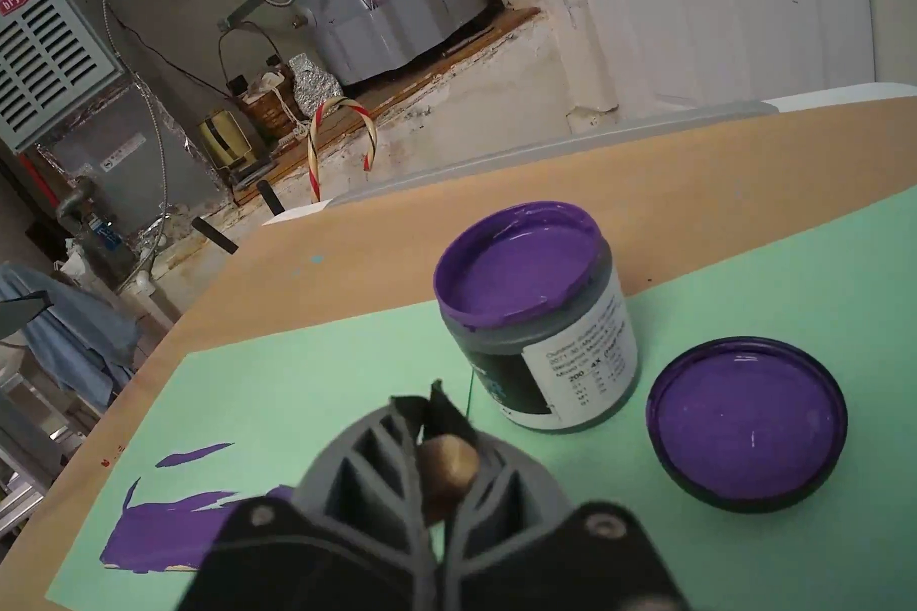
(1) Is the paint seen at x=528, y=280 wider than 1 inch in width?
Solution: yes
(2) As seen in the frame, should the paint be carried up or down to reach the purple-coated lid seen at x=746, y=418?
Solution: down
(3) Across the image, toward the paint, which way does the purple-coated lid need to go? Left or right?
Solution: left
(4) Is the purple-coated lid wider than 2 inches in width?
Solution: yes
